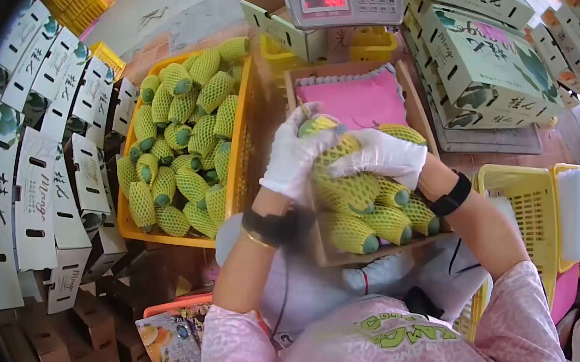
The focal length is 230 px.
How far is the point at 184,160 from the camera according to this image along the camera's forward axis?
2.018ft

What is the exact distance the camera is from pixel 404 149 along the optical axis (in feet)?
0.780

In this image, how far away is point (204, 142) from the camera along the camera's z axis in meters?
0.586

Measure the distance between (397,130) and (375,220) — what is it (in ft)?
0.639

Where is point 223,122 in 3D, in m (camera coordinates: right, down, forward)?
(-0.180, -0.156, 0.585)

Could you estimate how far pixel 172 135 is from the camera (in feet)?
1.887

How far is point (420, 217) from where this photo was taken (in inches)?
15.65

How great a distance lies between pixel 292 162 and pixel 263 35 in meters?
0.563

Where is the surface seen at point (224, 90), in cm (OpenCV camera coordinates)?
(-18.2, -24.4, 57.3)

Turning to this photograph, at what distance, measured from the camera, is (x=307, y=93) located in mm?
527

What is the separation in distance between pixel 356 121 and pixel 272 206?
356 millimetres

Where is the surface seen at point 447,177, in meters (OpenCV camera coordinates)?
(0.178, -0.008, 0.220)

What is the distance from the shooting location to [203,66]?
21.24 inches

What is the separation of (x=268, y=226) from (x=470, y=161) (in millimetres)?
907

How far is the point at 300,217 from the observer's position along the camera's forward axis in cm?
30.2

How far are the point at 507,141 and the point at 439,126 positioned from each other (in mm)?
354

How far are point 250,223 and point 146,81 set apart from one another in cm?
62.7

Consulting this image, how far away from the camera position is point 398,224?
38.3 centimetres
